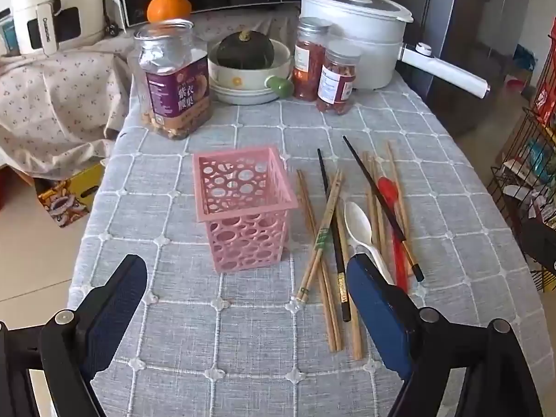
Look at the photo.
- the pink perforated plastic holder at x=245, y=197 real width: 0.078 meters
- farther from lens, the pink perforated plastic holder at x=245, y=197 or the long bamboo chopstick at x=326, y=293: The pink perforated plastic holder
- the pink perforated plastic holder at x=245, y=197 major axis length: 0.119 meters
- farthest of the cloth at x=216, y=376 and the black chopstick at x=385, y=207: The black chopstick
